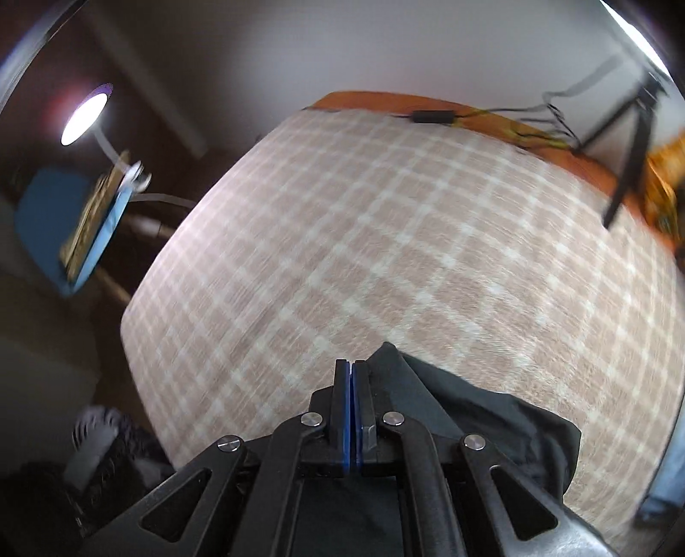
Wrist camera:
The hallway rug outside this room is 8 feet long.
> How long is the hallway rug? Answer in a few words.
8 feet long
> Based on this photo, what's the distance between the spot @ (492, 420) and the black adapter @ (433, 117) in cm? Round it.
34 centimeters
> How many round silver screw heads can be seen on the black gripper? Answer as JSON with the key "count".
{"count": 4}
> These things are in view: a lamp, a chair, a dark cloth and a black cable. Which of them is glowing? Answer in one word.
Lamp
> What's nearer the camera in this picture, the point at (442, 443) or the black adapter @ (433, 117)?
the point at (442, 443)
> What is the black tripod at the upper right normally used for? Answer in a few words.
Holding something up steadily
